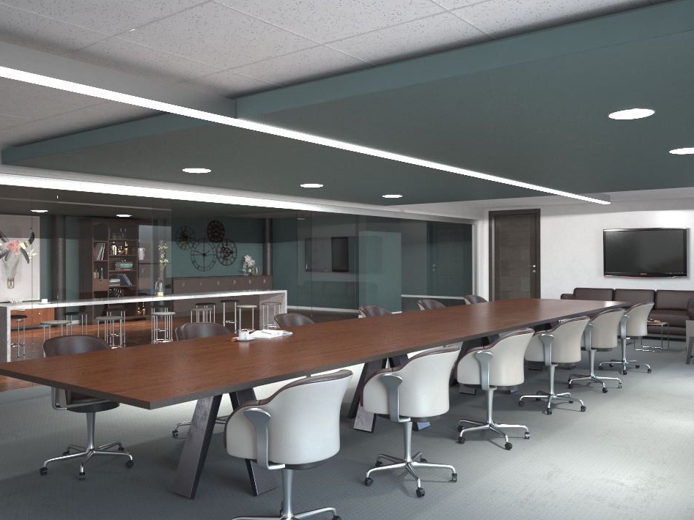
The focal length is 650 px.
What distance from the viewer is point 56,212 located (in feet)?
19.5

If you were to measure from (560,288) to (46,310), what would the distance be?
8.90 metres

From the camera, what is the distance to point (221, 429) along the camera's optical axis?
4.70 meters

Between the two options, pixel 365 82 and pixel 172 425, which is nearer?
pixel 365 82

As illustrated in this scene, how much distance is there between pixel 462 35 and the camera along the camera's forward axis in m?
2.78

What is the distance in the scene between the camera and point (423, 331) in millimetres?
4689

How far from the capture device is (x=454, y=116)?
366 centimetres

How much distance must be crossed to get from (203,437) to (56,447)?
4.80 ft

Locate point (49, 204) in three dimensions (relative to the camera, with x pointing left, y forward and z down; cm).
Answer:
(271, 591, -50)

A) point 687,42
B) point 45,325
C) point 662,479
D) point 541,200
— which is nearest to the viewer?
point 687,42

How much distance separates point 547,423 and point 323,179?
10.4ft

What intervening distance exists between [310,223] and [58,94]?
5.18m

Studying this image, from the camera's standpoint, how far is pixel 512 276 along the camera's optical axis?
40.9 ft

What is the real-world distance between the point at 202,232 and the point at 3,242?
9172mm

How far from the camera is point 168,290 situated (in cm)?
695

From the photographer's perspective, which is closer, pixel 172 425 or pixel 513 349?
pixel 513 349

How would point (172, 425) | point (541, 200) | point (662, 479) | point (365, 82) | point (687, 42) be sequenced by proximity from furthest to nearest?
point (541, 200) > point (172, 425) > point (662, 479) > point (365, 82) > point (687, 42)

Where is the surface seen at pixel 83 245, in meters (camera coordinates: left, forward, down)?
(2.50, 6.17, -0.14)

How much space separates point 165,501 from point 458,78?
8.26 feet

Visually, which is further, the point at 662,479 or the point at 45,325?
the point at 45,325

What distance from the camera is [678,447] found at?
423cm

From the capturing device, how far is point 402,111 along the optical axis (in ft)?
11.6

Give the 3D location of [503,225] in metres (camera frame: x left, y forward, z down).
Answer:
(-3.02, 12.57, -0.67)
